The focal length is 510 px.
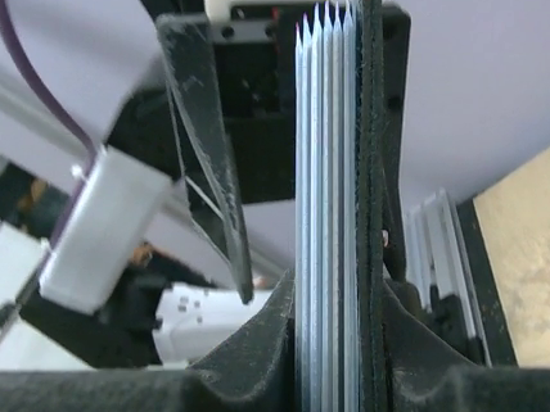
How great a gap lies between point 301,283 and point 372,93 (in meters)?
0.04

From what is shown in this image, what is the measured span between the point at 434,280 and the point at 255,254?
0.32 metres

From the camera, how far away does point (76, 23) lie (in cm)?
65.2

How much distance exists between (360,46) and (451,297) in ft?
1.84

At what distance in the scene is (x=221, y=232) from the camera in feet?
0.82

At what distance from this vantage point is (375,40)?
9.5cm

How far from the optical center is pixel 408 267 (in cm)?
71.5

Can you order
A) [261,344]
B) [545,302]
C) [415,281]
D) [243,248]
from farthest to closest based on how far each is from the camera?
[415,281] > [545,302] > [243,248] > [261,344]

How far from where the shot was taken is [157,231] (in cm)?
85.1

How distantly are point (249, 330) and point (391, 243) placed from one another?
0.13 m

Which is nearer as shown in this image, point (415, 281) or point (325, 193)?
point (325, 193)

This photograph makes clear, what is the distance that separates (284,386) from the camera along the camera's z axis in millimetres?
67

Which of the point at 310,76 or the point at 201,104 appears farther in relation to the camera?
the point at 201,104

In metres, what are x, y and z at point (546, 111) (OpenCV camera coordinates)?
(0.359, -0.127, 0.633)

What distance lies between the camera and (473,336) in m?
0.55

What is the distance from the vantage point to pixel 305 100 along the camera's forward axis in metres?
0.10

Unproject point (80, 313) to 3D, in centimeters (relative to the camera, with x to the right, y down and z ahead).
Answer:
(-17.1, 9.6, 46.4)

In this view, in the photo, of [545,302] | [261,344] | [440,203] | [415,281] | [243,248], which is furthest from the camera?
[440,203]

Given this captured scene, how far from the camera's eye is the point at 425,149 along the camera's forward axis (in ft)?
2.31

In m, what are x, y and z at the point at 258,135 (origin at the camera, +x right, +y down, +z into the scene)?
(-0.007, -0.035, 0.255)

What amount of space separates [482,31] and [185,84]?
0.49 meters

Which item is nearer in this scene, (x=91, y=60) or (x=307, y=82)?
(x=307, y=82)

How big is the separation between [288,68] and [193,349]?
332 mm
